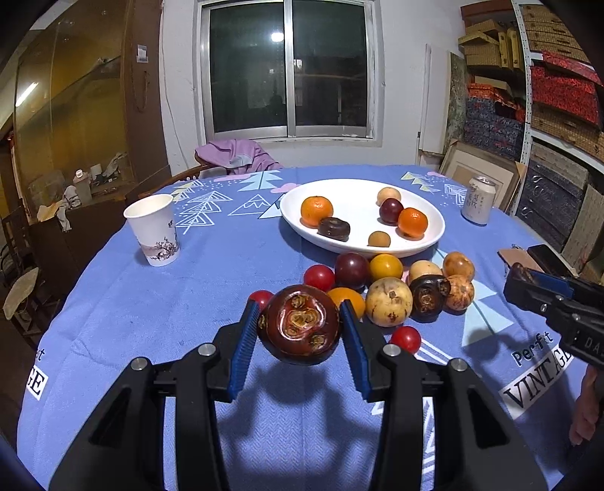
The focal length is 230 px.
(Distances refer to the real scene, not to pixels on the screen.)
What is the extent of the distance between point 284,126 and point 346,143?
0.42m

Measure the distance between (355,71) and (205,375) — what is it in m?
1.70

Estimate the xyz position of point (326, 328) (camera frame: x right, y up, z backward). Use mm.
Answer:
(13, -37, -103)

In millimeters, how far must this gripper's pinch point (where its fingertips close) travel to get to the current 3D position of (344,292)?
74

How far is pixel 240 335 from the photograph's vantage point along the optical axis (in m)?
0.09

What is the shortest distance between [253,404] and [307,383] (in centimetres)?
4.4

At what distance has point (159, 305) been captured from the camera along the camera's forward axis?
220 mm

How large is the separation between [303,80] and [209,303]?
1493 mm

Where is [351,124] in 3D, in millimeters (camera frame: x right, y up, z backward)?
(359, 842, -1390)

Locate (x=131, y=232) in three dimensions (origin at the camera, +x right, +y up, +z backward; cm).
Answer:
(-31.4, 3.1, -35.4)

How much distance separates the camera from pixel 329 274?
0.749 ft

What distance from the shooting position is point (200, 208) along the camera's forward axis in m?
0.44

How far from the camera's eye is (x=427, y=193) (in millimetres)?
487

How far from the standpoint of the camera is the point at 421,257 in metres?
0.28

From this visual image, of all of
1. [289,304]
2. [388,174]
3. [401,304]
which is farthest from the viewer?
[388,174]

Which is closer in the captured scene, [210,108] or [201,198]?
[201,198]

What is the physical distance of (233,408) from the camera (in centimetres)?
13.7

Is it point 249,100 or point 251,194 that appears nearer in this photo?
point 251,194

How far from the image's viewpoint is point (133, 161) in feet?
2.84

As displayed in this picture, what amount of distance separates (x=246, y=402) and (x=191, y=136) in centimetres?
146.4

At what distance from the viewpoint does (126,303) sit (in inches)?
8.42

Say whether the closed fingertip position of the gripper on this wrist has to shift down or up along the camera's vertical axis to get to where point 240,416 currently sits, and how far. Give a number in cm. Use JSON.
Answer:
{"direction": "down", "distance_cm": 8.6}

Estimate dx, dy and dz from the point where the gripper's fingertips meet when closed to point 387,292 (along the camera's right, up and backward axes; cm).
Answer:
(7.7, -0.3, -5.8)

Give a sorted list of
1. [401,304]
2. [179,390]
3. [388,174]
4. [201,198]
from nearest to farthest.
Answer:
[179,390] < [401,304] < [201,198] < [388,174]

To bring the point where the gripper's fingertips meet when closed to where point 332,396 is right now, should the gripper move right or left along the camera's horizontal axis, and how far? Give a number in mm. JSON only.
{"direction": "right", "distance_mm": 26}

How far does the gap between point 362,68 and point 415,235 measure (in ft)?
4.88

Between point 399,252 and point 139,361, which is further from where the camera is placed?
point 399,252
